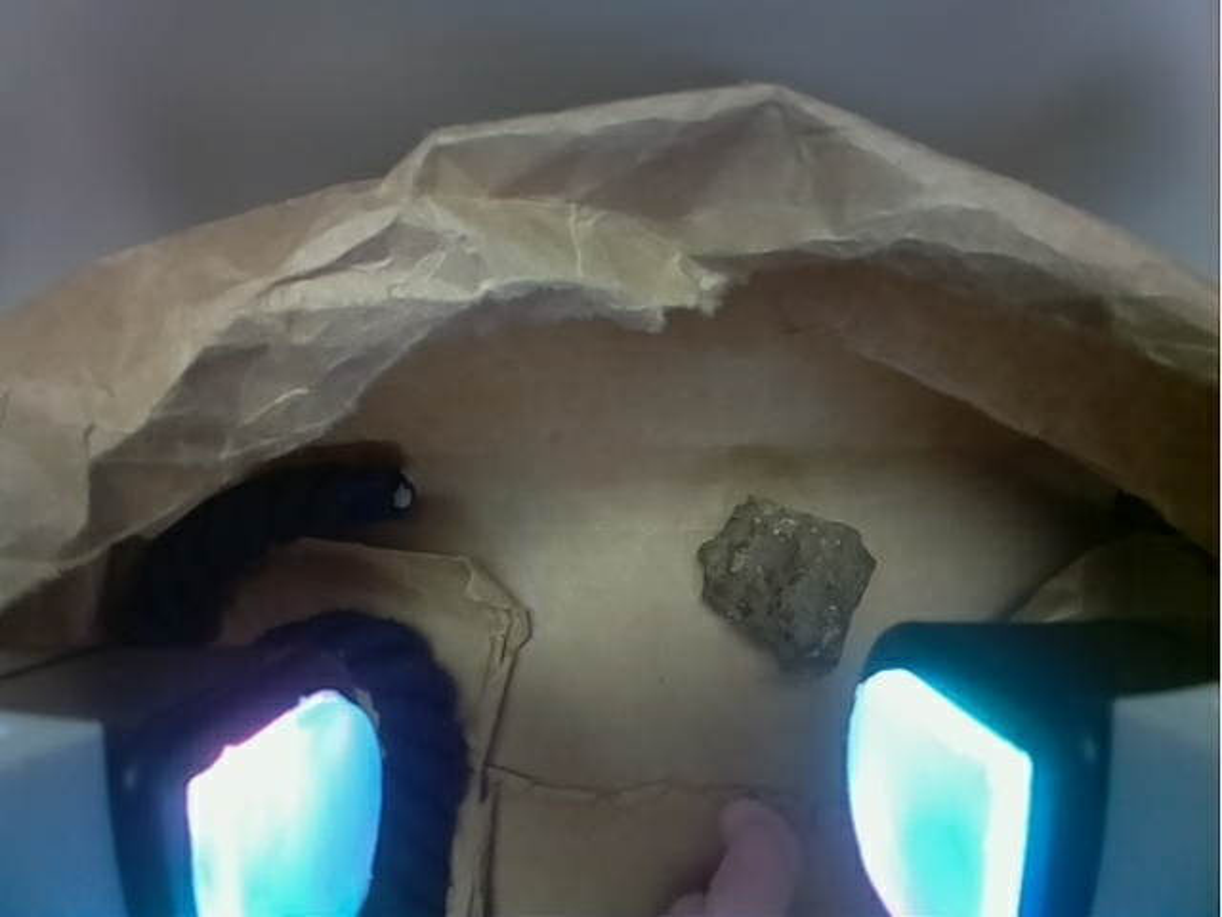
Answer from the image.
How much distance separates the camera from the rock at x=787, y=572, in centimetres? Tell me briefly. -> From the viewpoint of this photo, the rock at x=787, y=572 is 12.7 centimetres away.
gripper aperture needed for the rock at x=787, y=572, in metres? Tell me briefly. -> The estimated width of the rock at x=787, y=572 is 0.034 metres.
